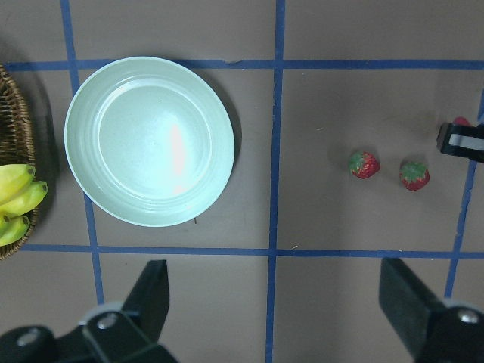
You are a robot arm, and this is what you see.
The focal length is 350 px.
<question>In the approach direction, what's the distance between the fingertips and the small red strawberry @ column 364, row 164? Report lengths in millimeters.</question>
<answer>About 253 mm.</answer>
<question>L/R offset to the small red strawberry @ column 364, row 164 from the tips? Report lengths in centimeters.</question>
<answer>Right: 11 cm.</answer>
